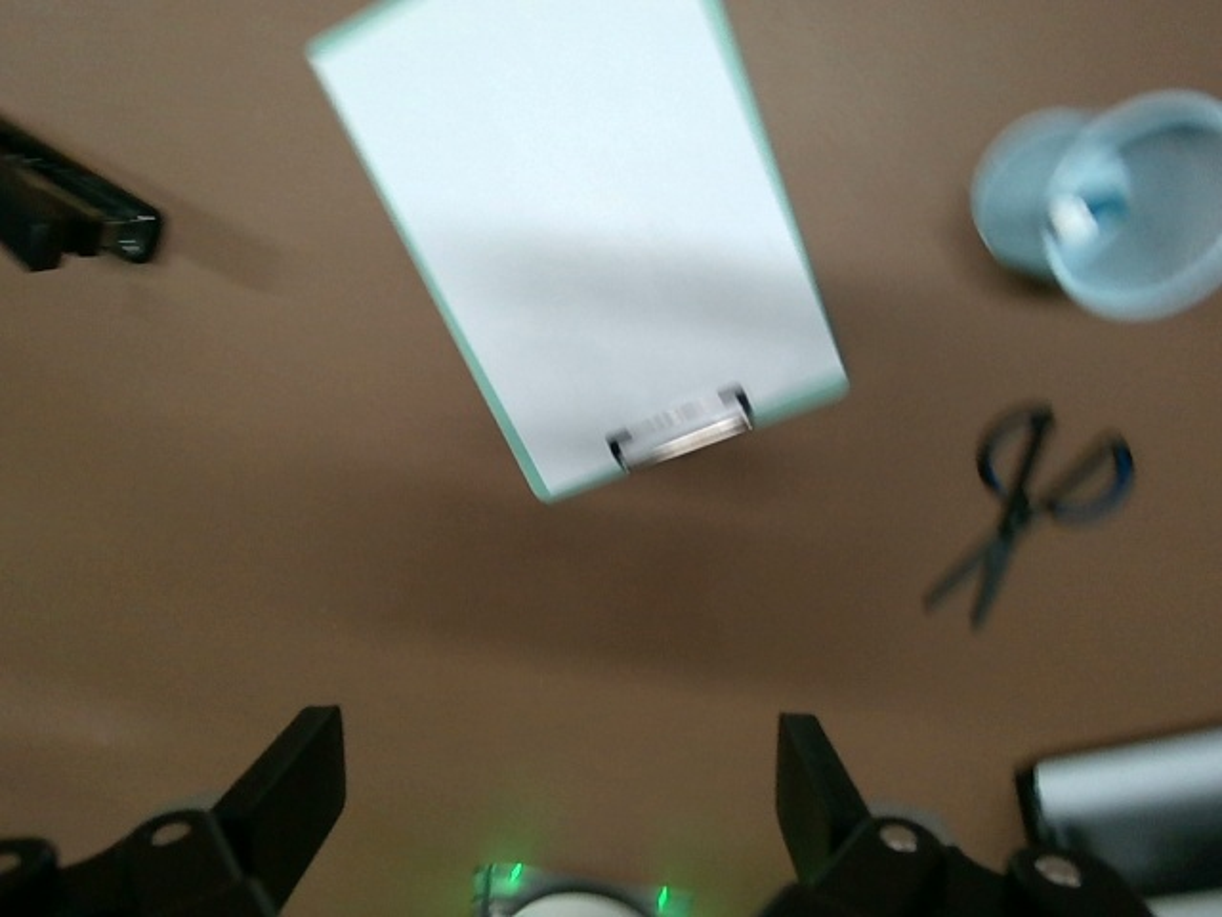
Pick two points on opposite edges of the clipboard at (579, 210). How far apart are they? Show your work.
Real size: about 22.5 cm
Edges: (418, 269), (769, 143)
Apparent size = sqrt((769 - 418)^2 + (269 - 143)^2) = 373 px
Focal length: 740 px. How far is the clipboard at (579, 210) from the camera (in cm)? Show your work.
Depth = focal length * real size / apparent size = 740 * 22.5 / 373 = 44.6 cm
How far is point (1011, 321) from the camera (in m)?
0.448
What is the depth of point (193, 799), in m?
0.662
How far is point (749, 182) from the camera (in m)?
0.430
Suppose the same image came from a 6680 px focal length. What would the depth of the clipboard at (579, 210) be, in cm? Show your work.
Depth = focal length * real size / apparent size = 6680 * 22.5 / 373 = 402.9 cm
